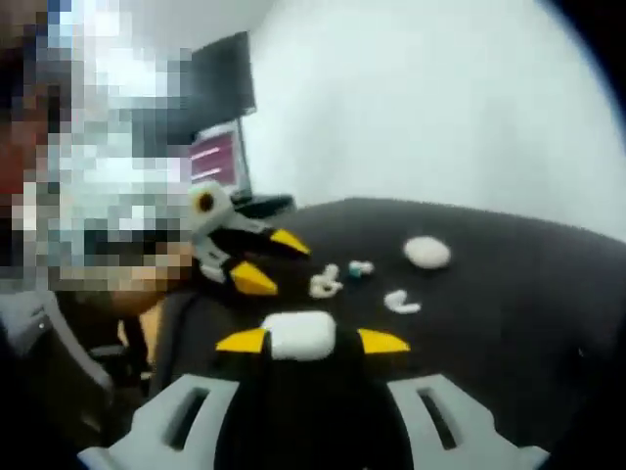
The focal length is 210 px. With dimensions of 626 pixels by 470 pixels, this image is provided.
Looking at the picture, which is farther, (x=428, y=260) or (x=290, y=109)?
(x=290, y=109)

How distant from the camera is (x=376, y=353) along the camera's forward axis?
0.08m

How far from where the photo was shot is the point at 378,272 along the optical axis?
0.24 meters

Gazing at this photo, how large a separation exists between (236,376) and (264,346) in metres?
0.03

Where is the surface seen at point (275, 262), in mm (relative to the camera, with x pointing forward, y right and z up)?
(322, -60, -42)

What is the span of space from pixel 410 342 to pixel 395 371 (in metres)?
0.08

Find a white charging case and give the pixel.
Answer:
(299, 334)

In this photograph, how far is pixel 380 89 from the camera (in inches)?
21.74

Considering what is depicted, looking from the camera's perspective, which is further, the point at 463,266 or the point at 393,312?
the point at 463,266

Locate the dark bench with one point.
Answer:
[509, 294]

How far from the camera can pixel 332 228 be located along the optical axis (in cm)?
45.2

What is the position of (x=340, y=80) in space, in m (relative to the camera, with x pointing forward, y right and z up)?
(0.672, 0.114, 0.639)

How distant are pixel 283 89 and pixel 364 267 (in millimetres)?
1244

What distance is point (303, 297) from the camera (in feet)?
0.72

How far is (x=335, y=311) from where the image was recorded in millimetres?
185

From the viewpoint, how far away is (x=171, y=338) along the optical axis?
162 mm

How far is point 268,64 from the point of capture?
1055 mm

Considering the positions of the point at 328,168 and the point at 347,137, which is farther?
the point at 328,168

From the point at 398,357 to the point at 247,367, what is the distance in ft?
0.20
